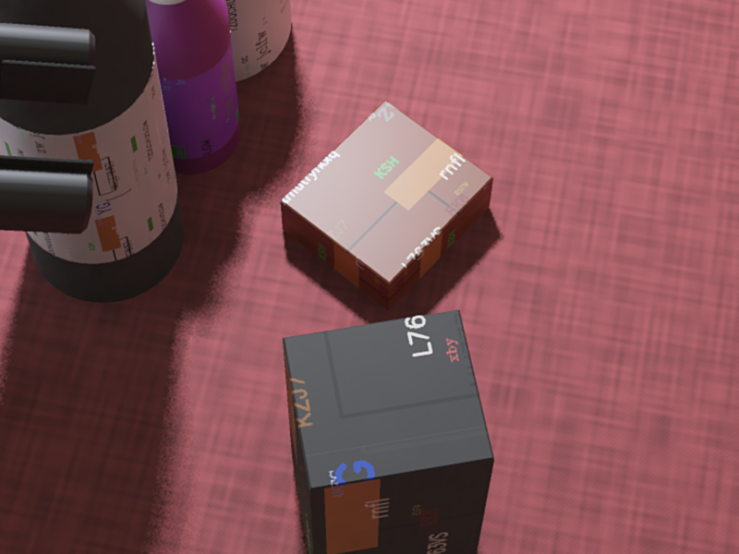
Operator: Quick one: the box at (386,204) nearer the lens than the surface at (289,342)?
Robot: no
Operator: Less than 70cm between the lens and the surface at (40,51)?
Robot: yes
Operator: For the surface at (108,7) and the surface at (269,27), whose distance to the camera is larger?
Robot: the surface at (269,27)
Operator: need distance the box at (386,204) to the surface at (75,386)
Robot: 17.3cm
